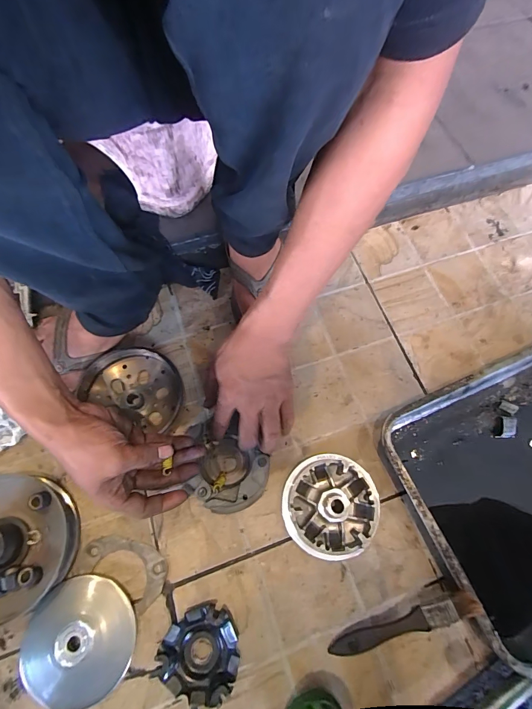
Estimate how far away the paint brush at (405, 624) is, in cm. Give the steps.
Edges: (328, 648), (476, 600)
Real size across the view ~ 16.8 cm
Apparent size = sqrt((476 - 328)**2 + (648 - 600)**2) = 156 px
Focal length ~ 350 px
Distance from the camera = focal length * real size / apparent size = 350 * 16.8 / 156 = 37.7 cm
